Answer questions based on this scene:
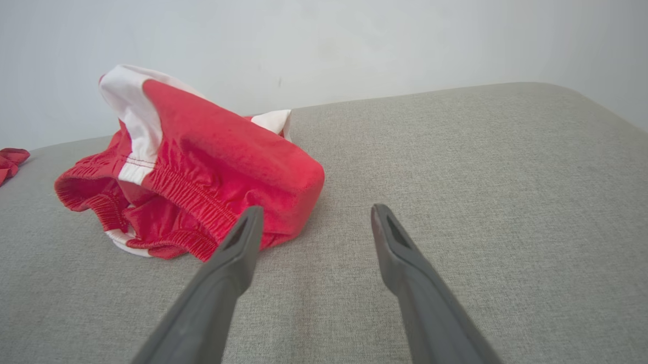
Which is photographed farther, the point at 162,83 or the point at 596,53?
the point at 596,53

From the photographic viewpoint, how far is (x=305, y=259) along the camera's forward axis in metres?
0.19

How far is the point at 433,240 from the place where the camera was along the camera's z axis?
189 millimetres

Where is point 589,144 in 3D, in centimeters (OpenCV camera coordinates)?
(26.5, -3.8, 25.6)

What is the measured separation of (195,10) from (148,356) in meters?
0.60

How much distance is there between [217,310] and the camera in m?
0.07

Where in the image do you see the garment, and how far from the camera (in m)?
(221,141), 0.166 m

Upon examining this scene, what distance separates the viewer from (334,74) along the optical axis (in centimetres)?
56.0

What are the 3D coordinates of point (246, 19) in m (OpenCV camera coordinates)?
(-0.144, -0.300, 0.511)

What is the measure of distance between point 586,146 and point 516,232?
0.513 ft

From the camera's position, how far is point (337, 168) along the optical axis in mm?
269

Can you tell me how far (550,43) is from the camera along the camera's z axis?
50.5 centimetres

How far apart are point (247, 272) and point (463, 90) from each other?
439 millimetres

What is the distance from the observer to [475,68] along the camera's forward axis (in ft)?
1.77

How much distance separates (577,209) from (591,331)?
98 millimetres

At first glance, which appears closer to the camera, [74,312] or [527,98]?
[74,312]

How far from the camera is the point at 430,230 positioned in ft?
0.64

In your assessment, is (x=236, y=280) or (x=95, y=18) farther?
(x=95, y=18)
